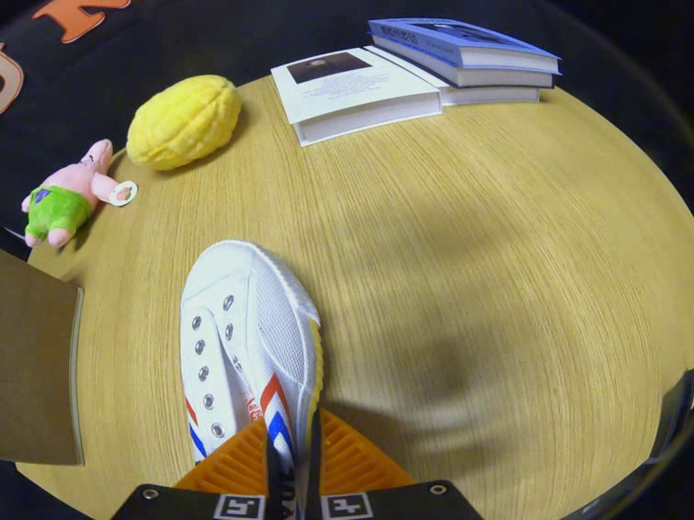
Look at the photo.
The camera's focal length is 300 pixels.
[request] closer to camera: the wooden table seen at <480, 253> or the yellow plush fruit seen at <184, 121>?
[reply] the wooden table
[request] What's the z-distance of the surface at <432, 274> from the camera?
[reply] 18.8 cm
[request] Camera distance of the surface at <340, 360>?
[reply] 17.0 cm
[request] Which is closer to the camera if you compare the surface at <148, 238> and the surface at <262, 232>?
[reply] the surface at <262, 232>
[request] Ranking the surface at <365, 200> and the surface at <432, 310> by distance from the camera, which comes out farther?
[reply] the surface at <365, 200>
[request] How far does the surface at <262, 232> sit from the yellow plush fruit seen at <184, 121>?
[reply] 18.8 cm
